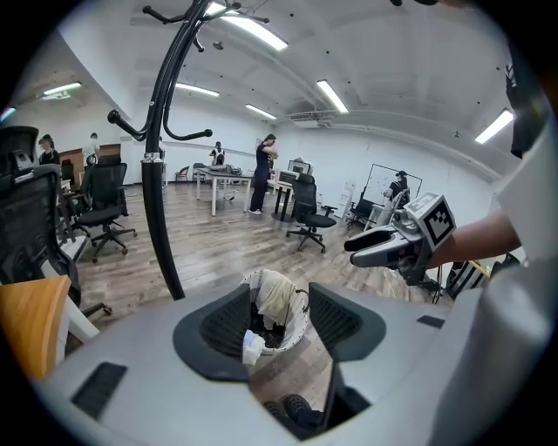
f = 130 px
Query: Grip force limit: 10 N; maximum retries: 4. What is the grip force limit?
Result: The grip force limit is 10 N.
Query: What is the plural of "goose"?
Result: The plural of "goose" is "geese".
Query: Tell me if the basket seen at (300, 320) is nearer to the camera than 30 centimeters.
Result: No.
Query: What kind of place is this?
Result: An office-like room with a wood-look floor
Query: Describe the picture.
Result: A wide-angle view past dark gripper jaws shows a white basket with cloth in it, a black coat stand, office chairs, desks and several people in a bright room.
